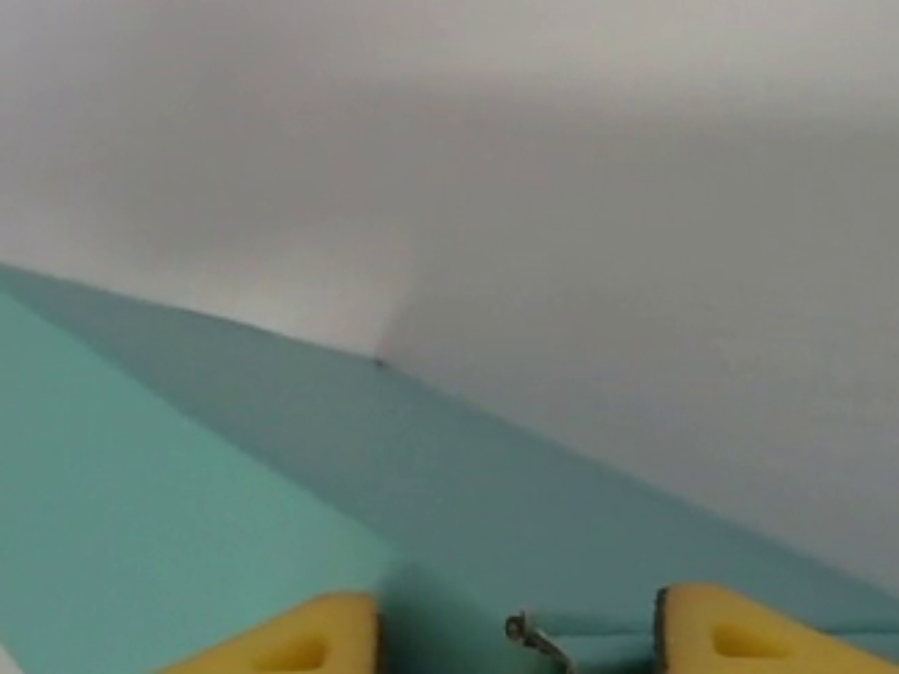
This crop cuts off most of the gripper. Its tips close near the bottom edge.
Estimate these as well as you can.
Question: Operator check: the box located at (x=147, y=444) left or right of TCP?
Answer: left

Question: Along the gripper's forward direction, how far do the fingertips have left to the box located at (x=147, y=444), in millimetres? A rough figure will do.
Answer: about 37 mm

